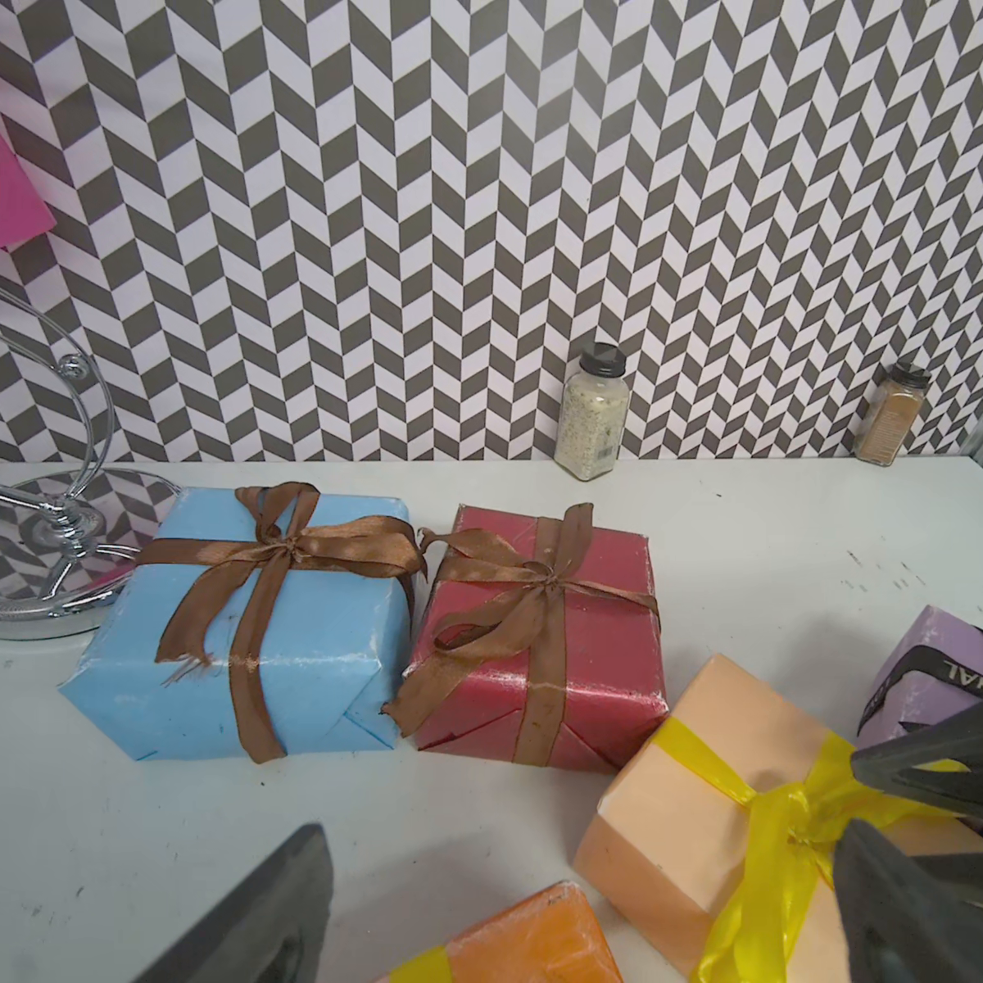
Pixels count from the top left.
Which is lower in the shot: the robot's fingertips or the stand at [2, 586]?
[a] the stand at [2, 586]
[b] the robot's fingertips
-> b
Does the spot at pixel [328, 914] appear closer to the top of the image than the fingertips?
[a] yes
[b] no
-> b
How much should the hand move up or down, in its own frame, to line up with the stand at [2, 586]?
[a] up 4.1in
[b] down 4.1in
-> b
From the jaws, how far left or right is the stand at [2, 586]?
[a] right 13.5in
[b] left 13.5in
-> b
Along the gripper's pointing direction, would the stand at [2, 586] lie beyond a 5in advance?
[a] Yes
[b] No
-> a
